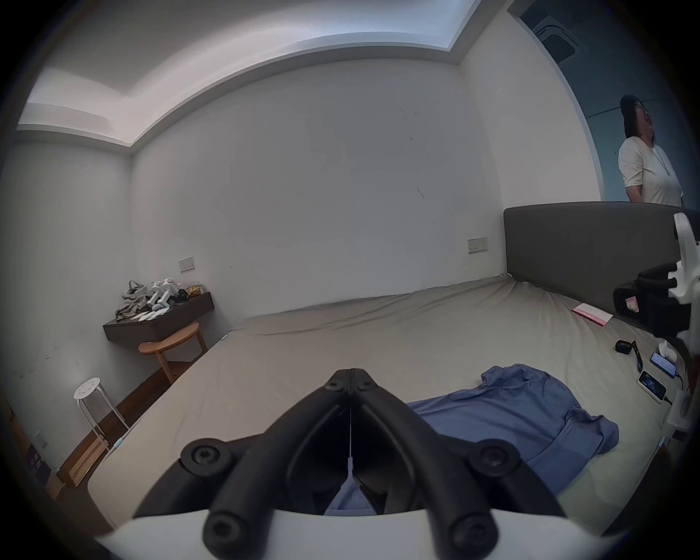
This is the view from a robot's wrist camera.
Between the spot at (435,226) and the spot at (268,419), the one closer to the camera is the spot at (268,419).
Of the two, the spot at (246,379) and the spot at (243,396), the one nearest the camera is the spot at (243,396).
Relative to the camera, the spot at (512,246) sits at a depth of 1.174 m.
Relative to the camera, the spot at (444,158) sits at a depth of 1.167 m.
